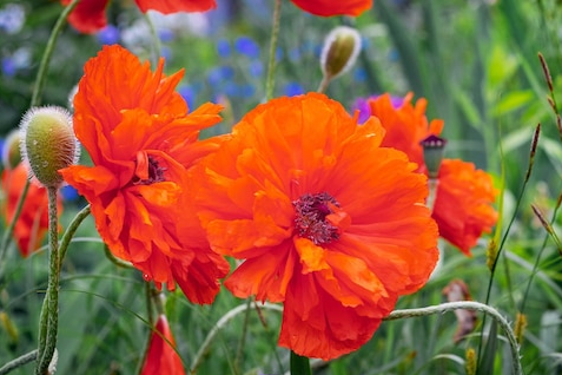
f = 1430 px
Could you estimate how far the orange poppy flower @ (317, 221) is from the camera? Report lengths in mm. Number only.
578
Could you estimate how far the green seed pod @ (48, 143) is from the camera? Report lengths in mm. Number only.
577
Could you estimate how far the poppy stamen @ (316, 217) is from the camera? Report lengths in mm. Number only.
577
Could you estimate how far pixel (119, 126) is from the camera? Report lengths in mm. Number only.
564
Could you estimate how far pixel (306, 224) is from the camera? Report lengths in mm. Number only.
573
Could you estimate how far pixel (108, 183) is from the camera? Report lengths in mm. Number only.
560
